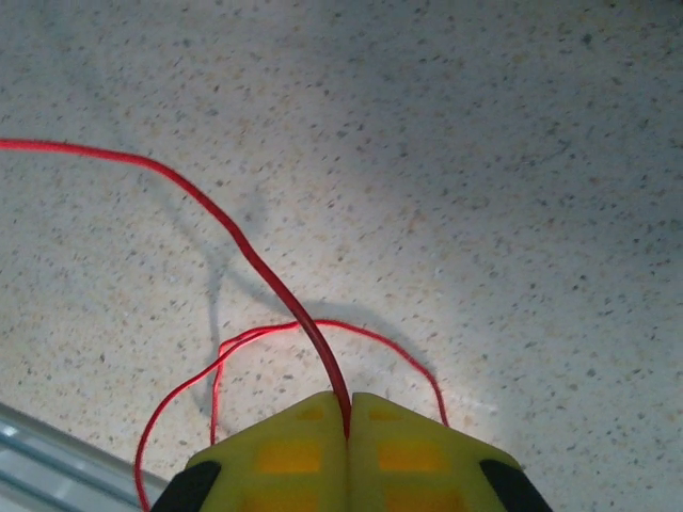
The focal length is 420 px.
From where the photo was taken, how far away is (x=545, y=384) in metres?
0.195

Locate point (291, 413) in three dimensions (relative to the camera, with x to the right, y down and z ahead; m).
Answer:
(-0.010, 0.030, 0.081)

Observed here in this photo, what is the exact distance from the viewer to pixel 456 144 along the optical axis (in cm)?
19.0

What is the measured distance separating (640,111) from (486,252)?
0.084m

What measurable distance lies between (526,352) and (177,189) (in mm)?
199

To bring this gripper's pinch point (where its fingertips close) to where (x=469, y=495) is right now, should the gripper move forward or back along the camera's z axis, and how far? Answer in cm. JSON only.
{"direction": "back", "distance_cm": 3.7}

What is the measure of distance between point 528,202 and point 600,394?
94mm

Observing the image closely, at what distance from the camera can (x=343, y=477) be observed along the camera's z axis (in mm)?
60

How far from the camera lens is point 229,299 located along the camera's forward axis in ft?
0.757

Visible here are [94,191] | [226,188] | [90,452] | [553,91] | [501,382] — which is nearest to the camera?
[553,91]

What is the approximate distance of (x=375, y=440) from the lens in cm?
7.0

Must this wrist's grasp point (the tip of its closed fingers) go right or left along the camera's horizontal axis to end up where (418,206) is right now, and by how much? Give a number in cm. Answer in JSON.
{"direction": "right", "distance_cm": 3.5}

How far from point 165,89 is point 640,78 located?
22.4cm

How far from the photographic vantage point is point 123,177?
0.779ft

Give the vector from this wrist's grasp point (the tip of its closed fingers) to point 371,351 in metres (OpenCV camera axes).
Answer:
(0.013, 0.012, 0.121)

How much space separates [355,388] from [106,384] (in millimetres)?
163

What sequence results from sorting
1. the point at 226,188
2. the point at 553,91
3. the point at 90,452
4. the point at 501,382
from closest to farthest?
the point at 553,91
the point at 501,382
the point at 226,188
the point at 90,452

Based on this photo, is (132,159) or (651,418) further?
(132,159)

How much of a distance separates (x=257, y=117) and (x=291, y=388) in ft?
0.475

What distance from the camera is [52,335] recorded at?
0.878 feet

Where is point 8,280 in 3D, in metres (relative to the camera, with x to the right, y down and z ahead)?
(-0.219, 0.013, 0.271)

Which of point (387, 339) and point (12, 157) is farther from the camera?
point (12, 157)

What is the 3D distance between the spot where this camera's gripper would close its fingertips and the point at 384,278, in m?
0.119

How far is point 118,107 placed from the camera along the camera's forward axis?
0.232m

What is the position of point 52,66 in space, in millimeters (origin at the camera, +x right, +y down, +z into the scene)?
(-168, -112, 240)

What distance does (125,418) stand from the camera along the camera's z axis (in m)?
0.261

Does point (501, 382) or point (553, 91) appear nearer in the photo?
point (553, 91)
